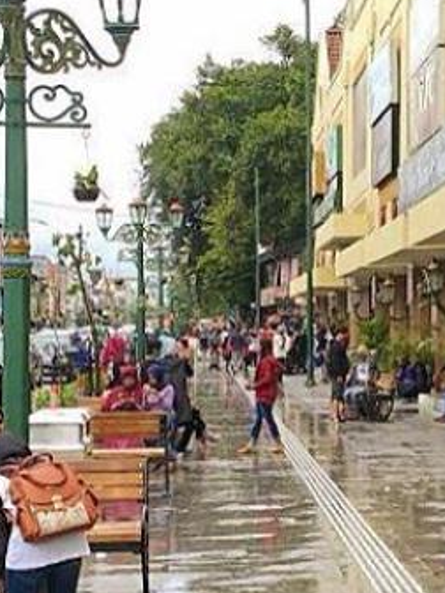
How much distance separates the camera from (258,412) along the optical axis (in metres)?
21.8

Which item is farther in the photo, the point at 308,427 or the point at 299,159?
the point at 299,159

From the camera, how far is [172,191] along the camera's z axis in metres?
68.5

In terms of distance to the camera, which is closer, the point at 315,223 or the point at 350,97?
the point at 350,97

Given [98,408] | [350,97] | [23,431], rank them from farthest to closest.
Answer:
[350,97] > [98,408] > [23,431]

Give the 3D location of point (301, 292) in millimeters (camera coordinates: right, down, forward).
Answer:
(2689, -149, 54184)

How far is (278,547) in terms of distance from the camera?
12525 mm

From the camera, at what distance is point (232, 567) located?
11.6 metres

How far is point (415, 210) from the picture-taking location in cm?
2734

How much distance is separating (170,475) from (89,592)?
719 centimetres

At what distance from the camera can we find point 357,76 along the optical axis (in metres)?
46.7

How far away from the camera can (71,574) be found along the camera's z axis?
722 cm

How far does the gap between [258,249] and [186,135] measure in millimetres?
7439

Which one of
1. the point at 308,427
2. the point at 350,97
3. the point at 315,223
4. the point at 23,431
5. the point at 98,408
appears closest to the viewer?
the point at 23,431

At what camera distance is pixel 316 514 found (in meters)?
14.6

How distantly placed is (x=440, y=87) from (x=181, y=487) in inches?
611

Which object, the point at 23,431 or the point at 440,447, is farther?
the point at 440,447

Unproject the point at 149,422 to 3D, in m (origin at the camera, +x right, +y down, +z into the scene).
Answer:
(-0.77, 1.33, 16.63)

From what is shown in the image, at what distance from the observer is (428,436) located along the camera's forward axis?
951 inches

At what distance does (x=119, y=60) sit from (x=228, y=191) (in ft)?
176

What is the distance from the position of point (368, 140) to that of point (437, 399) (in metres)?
15.3

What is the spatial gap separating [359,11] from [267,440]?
26.5 metres

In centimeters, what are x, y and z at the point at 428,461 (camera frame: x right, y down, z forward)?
(260, 209, 1989)
